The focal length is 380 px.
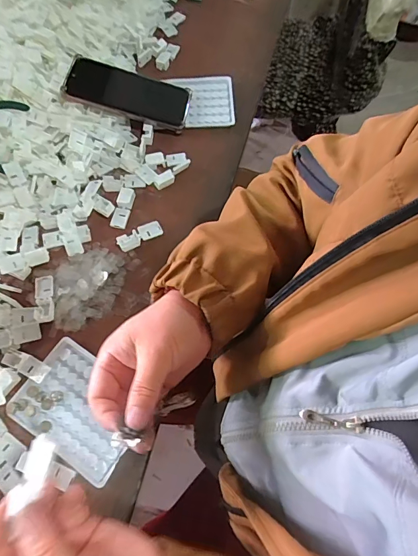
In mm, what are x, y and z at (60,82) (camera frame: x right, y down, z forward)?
(-204, -269, 535)

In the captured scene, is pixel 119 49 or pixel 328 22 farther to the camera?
pixel 328 22

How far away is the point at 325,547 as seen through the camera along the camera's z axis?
26.3cm

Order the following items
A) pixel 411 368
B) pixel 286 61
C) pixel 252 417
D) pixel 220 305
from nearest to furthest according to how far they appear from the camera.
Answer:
pixel 411 368 < pixel 220 305 < pixel 252 417 < pixel 286 61

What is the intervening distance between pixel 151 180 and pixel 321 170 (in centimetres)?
25.4

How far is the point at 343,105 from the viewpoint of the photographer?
0.959 m

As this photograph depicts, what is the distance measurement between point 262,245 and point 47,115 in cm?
36.3

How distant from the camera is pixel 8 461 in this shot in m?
0.376

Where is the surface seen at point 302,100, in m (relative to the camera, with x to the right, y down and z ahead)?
(0.241, -0.458, 0.986)

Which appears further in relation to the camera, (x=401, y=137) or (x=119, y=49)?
(x=119, y=49)

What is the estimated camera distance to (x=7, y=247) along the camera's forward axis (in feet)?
1.520

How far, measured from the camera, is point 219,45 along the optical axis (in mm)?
674

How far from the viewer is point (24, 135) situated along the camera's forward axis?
47.9cm

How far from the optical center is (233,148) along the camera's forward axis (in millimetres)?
543

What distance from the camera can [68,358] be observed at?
0.420 m

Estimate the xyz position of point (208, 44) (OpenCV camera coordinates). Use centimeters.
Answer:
(0.0, -40.8, 67.4)

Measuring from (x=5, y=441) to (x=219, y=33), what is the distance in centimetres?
69.8

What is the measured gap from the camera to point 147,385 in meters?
0.273

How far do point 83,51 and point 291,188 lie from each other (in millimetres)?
408

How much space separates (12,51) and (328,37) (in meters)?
0.935

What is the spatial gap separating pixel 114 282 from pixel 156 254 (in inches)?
2.51

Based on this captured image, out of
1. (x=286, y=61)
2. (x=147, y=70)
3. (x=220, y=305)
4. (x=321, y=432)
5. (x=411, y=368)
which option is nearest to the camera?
(x=411, y=368)

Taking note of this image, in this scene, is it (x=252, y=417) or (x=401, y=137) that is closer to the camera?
(x=401, y=137)
